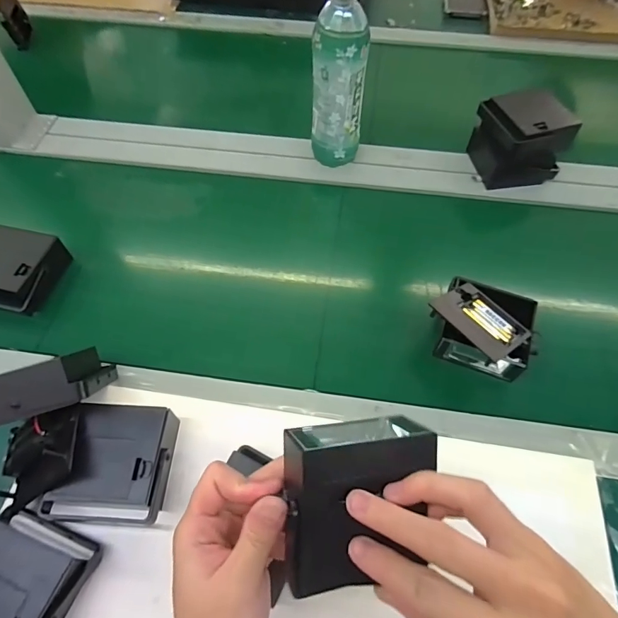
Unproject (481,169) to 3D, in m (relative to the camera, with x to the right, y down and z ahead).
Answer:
(0.236, -0.191, 0.582)

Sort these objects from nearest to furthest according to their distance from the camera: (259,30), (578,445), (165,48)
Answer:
(578,445), (259,30), (165,48)

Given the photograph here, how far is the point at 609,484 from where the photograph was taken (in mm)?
380

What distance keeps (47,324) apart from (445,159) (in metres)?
0.55

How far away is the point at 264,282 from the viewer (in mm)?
519

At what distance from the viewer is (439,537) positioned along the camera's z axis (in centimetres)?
20.1

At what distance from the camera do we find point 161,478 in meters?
0.36

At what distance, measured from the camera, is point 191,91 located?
3.329 feet

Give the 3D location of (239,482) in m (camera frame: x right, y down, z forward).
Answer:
(-0.042, 0.104, 0.255)

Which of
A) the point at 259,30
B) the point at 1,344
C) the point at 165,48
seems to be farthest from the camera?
the point at 165,48

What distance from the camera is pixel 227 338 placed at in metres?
0.54

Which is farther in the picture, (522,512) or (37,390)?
(522,512)

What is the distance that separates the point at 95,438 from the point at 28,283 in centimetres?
21.0

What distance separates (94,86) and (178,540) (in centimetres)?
101.2

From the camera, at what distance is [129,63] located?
3.052 ft

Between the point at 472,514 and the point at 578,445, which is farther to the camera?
the point at 578,445

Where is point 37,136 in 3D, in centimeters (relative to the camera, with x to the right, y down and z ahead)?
(-40.0, -25.3, 62.7)

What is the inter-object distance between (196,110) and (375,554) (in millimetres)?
1074

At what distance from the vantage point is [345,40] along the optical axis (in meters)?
0.46

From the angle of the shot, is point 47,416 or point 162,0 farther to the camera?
point 162,0

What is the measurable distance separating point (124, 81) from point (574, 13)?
0.94 m

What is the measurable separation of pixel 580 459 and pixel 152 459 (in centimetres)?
38.5

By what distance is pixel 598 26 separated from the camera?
0.80 meters
